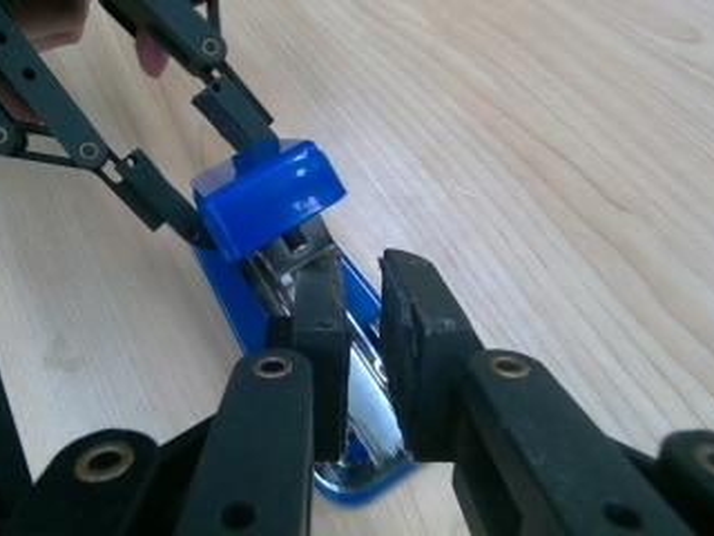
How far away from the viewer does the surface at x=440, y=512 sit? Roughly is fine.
0.17 m.
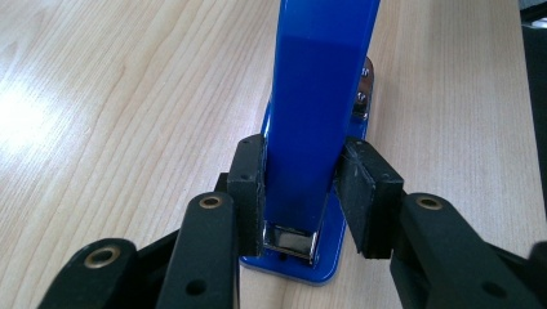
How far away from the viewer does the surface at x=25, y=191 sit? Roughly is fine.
0.16 m.
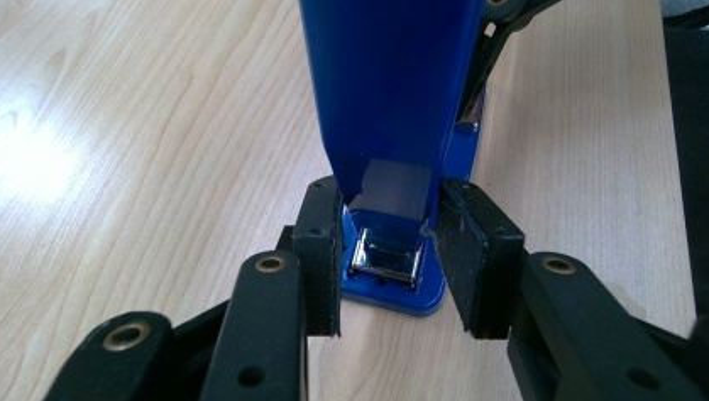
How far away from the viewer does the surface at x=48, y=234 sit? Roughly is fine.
0.17 m.
